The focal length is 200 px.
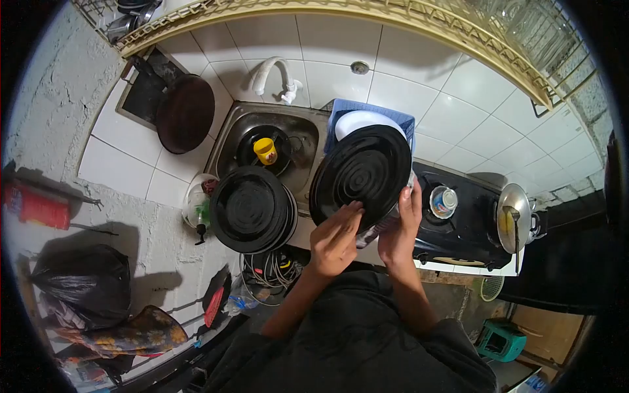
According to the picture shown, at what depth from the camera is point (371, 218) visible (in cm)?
34.0

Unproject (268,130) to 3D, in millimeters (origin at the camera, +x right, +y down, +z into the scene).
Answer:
(-188, -256, 817)

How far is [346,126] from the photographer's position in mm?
590

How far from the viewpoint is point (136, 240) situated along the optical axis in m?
0.432

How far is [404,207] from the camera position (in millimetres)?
264

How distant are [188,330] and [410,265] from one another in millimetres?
1093

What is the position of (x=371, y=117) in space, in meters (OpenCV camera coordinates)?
(0.189, -0.239, 0.607)

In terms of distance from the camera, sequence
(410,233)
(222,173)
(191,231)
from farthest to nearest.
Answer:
(222,173), (191,231), (410,233)

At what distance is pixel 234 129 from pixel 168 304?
806 mm

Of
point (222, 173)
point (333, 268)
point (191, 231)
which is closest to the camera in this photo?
point (333, 268)

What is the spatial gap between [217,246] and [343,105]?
906 mm

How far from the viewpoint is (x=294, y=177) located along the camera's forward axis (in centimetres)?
85.1

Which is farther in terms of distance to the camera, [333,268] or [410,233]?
[333,268]

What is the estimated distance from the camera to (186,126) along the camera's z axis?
50.4 cm

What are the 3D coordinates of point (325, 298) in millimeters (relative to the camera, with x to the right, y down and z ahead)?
(29, 249, 421)

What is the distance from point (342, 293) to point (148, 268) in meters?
0.640

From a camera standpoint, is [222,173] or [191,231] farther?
[222,173]

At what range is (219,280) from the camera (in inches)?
37.58

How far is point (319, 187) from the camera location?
1.367 feet

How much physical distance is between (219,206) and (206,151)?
312 millimetres

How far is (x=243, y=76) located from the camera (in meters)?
0.631

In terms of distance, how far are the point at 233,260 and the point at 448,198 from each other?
1.206 metres
